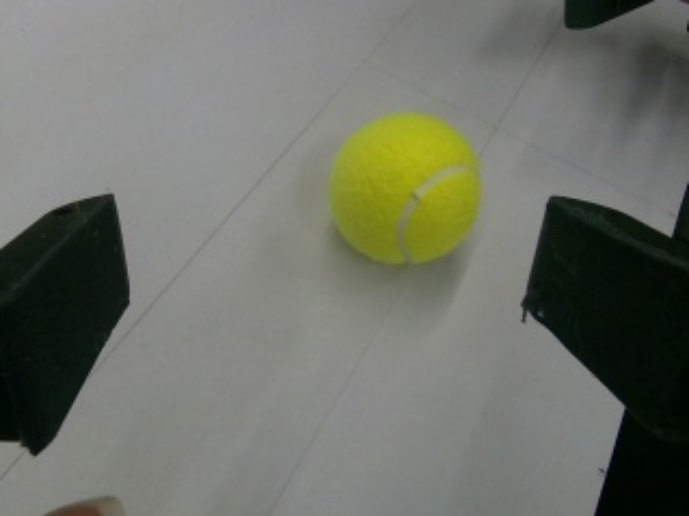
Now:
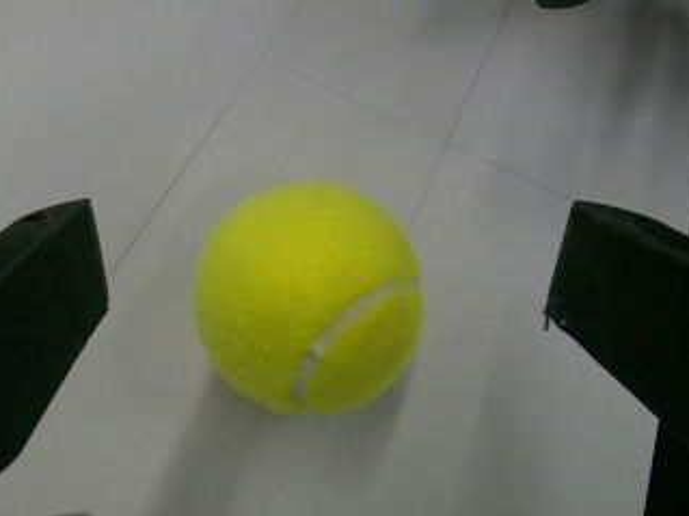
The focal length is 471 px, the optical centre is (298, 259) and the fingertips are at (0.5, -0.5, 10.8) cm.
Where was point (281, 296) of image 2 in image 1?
[399, 158]
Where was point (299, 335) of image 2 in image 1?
[408, 183]
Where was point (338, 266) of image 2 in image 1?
[433, 146]
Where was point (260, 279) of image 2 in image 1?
[385, 150]
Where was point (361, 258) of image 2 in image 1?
[447, 145]
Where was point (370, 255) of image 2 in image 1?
[452, 146]
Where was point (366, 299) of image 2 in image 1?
[450, 168]
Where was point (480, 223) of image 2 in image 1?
[519, 182]
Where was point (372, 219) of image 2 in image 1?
[452, 129]
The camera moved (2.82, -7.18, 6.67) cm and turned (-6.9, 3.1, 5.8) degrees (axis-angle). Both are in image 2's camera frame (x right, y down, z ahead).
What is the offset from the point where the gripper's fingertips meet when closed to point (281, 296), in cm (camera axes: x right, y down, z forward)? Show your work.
Same point in image 1: (399, 158)
Lens distortion: small
Corrected for the turn = (399, 158) rotated by (6.9, -3.1, -5.8) degrees = (362, 89)
Disparity in y = 89 − 296 = -207 px
Pixels from centre = 89 − 259 = -170 px
Depth = (focal length × move down − pixels from centre × move ahead) ÷ disparity = (471 × (-7.18) − (-170) × 6.67) ÷ (-207) = (-3381.78 − (-1133.9)) ÷ (-207) = -2247.88 ÷ (-207) = 10.9 cm
Right of the camera = (x − centre x) × depth ÷ focal length = (281 − 298) × 10.9 ÷ 471 = -0.4 cm
Down from the camera = (y − centre y) × depth ÷ focal length = (296 − 259) × 10.9 ÷ 471 = 0.9 cm
Offset = (right, down, depth) − fingertips = (-0.4, 0.9, 10.9) − (0.5, -0.5, 10.8) = (-0.9, 1.4, 0.1) cm
Would the fingertips close on that exact spot? maybe
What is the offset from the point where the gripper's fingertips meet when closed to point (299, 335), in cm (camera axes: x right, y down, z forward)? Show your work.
Same point in image 1: (408, 183)
Lens distortion: small
Corrected for the turn = (408, 183) rotated by (6.9, -3.1, -5.8) degrees = (373, 115)
Disparity in y = 115 − 335 = -220 px
Pixels from centre = 115 − 259 = -144 px
Depth = (focal length × move down − pixels from centre × move ahead) ÷ disparity = (471 × (-7.18) − (-144) × 6.67) ÷ (-220) = (-3381.78 − (-960.48)) ÷ (-220) = -2421.3 ÷ (-220) = 11.0 cm
Right of the camera = (x − centre x) × depth ÷ focal length = (299 − 298) × 11.0 ÷ 471 = 0.0 cm
Down from the camera = (y − centre y) × depth ÷ focal length = (335 − 259) × 11.0 ÷ 471 = 1.8 cm
Offset = (right, down, depth) − fingertips = (0.0, 1.8, 11.0) − (0.5, -0.5, 10.8) = (-0.5, 2.3, 0.2) cm
Would the fingertips close on that exact spot? no
